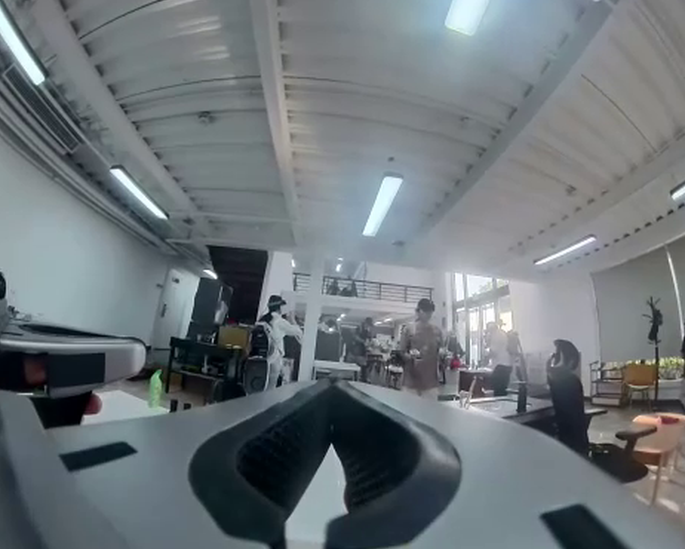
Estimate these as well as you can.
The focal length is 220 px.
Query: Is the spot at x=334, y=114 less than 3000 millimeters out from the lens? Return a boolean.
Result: True
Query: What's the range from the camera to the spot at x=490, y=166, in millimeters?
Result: ~1685 millimeters.
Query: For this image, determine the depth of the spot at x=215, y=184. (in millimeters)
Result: ~2539 millimeters.
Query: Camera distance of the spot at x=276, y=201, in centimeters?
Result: ~285.6 centimeters.
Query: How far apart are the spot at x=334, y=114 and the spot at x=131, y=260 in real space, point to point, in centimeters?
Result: ~448.8 centimeters.
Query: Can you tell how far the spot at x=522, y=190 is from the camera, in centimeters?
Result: ~211.0 centimeters.
